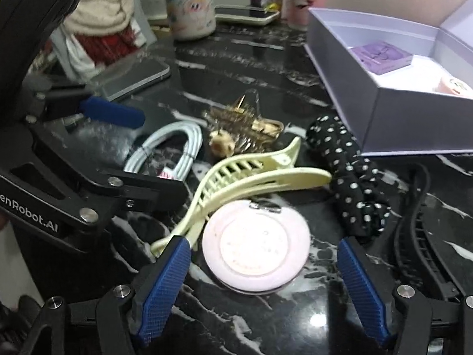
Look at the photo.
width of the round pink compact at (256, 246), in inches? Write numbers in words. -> Two inches.
